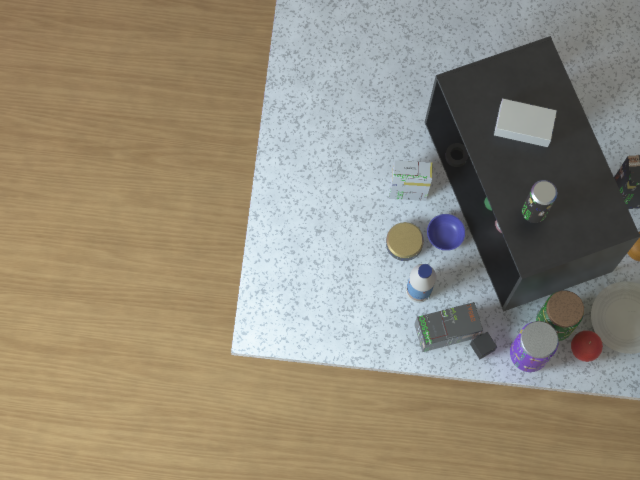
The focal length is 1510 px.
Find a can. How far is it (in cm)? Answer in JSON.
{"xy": [539, 201], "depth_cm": 304.3}
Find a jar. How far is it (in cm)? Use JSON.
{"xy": [562, 312], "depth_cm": 326.6}
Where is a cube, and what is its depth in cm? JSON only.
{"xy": [483, 345], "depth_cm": 334.6}
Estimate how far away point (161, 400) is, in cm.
409.9
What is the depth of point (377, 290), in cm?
341.9
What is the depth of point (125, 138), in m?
4.31
